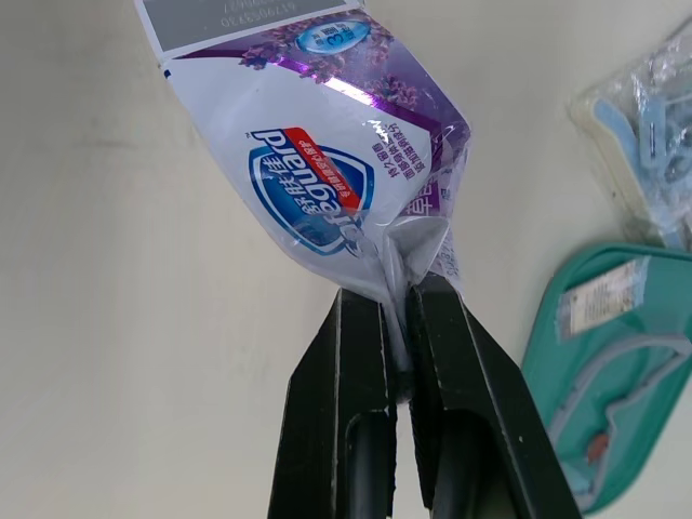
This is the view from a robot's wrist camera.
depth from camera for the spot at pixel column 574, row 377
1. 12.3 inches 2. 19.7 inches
1.
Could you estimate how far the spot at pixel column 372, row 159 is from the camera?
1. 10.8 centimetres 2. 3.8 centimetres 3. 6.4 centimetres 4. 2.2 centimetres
1.
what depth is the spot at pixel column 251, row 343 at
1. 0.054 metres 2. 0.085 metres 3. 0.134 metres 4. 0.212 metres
4.
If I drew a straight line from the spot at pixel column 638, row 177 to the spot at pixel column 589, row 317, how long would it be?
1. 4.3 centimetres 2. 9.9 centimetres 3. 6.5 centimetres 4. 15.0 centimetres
2.
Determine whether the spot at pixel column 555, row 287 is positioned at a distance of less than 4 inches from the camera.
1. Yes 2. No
2.
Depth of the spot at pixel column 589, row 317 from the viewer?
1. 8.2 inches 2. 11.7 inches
2.
